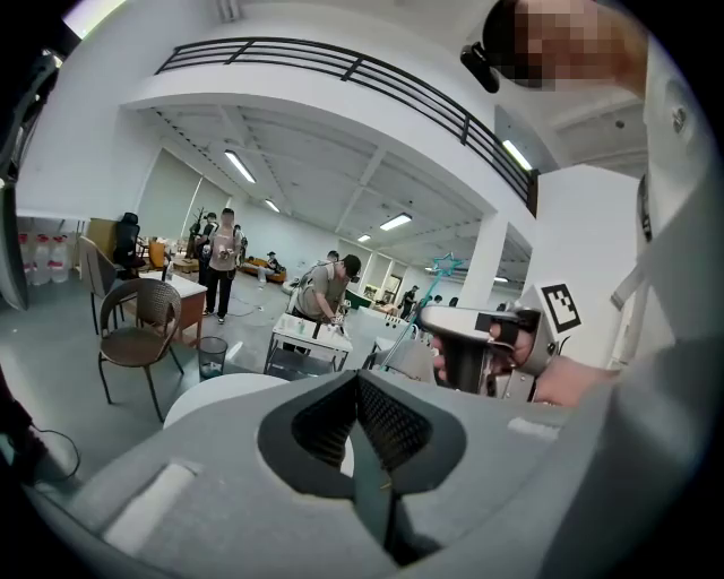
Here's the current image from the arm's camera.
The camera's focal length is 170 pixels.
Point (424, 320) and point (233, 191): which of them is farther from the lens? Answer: For point (424, 320) versus point (233, 191), the deeper object is point (233, 191).
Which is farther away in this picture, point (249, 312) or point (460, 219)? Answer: Of point (249, 312) and point (460, 219), the one sitting further away is point (249, 312).
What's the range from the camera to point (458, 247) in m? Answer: In camera coordinates, point (458, 247) has a depth of 3.65 m.
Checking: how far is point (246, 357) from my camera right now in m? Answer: Relative to the camera, point (246, 357) sits at a depth of 1.82 m.
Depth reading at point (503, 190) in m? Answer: The estimated depth of point (503, 190) from the camera is 1.57 m.
